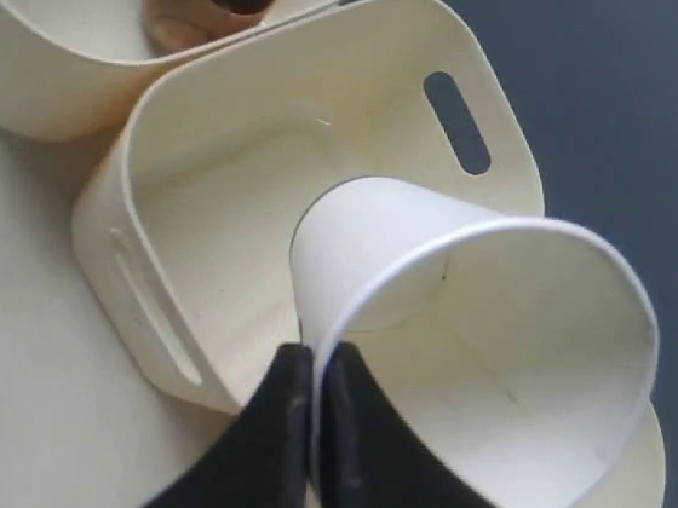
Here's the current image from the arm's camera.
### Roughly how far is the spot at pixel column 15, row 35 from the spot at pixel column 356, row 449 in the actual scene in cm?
22.4

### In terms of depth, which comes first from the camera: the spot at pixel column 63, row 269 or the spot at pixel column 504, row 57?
spot at pixel column 63, row 269

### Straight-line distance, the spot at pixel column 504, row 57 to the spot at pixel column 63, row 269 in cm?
47.1

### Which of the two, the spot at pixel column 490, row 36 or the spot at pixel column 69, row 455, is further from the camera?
spot at pixel column 490, row 36

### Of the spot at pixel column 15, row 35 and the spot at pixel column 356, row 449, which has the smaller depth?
spot at pixel column 356, row 449

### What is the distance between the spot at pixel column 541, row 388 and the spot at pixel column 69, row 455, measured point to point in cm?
27.3

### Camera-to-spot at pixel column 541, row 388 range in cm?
16.0

